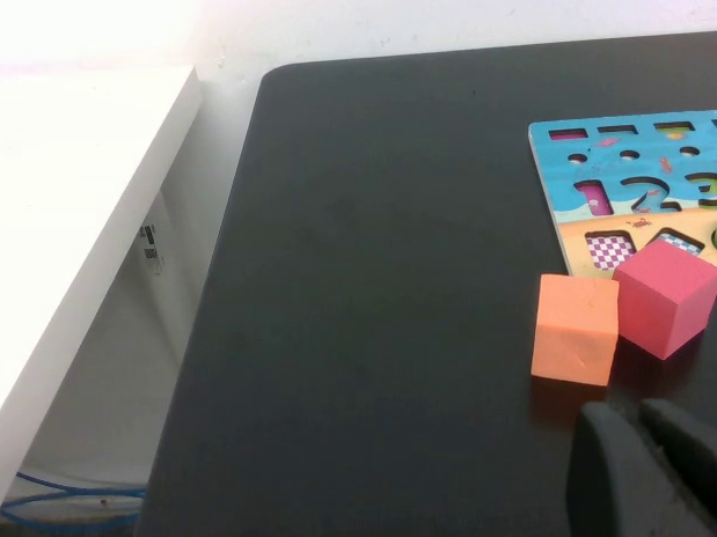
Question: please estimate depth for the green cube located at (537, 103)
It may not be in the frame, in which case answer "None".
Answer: None

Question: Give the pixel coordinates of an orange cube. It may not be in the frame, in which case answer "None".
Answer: (576, 328)

